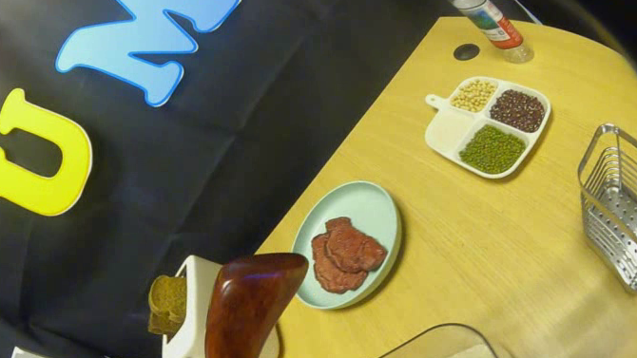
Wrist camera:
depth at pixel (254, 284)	8 centimetres.
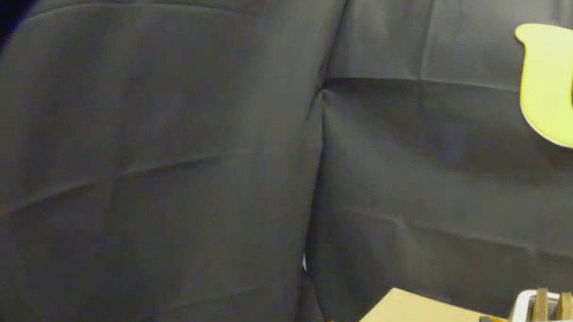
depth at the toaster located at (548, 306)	27 centimetres.
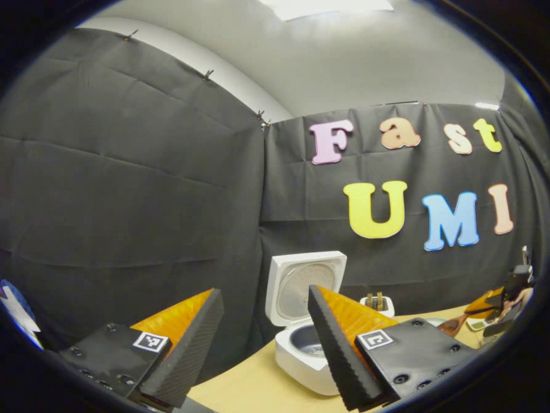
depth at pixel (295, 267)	50 centimetres.
